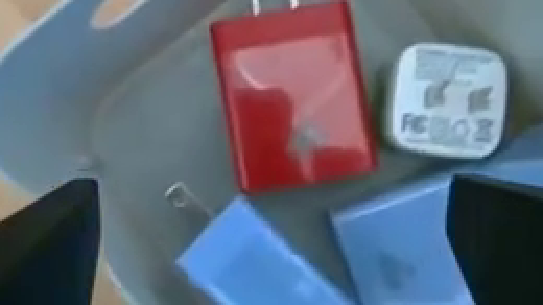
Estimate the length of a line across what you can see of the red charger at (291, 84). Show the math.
True size ≈ 5.4 cm
Edges: (278, 11), (309, 181)
Size in the image = √((309 - 278)² + (181 - 11)²) = 173 px
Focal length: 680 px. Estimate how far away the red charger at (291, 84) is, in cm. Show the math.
Distance = focal length × true size / size in the image = 680 × 5.4 / 173 = 21.2 cm
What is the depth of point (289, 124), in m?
0.21
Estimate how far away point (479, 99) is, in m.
0.20
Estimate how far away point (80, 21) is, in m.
0.18
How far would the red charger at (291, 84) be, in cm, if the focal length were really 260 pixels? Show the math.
Distance = focal length × true size / size in the image = 260 × 5.4 / 173 = 8.1 cm
